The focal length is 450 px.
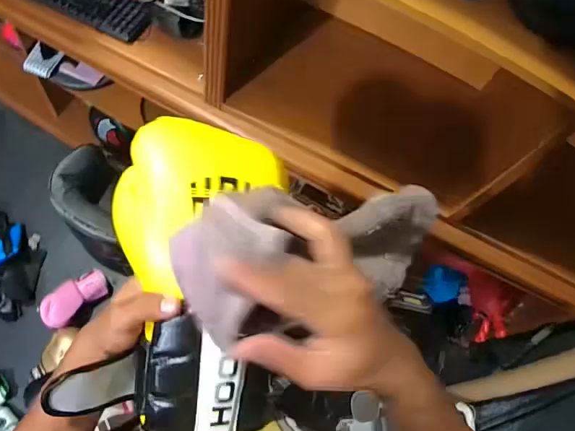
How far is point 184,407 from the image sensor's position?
35.0 centimetres

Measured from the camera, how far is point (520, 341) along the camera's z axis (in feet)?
3.61

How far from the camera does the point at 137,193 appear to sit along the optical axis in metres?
0.34

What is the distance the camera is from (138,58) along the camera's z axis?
803 mm

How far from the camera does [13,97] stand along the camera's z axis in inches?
59.53

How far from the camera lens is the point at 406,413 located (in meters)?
0.32

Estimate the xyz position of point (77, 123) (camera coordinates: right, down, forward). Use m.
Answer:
(-0.770, -0.316, 1.478)

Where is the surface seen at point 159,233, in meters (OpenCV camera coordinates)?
(-0.101, 0.016, 0.343)

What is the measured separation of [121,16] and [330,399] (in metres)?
0.81

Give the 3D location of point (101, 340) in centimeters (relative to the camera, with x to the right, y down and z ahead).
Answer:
(-15.7, 11.4, 35.1)

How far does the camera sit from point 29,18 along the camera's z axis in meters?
0.82

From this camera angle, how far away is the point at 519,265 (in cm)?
78.3

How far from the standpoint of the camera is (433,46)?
898 mm
